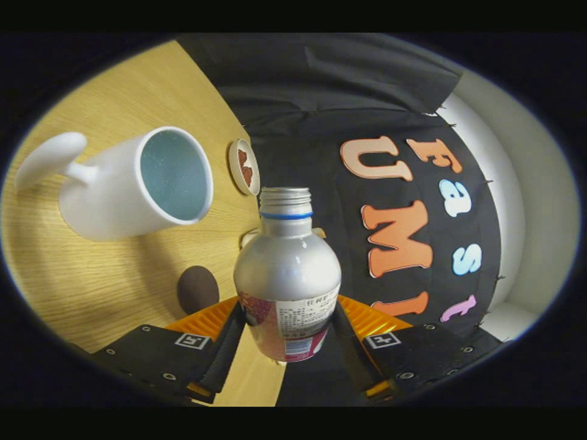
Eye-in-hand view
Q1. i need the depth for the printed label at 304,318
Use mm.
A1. Looks like 101 mm.

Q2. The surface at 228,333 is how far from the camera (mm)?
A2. That's 86 mm.

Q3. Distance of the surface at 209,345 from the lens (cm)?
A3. Close to 6.6 cm.

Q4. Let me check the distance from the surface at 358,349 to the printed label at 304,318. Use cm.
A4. Just about 3.9 cm.

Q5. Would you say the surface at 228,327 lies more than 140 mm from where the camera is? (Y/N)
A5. N

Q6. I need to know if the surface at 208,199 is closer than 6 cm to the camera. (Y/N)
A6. N

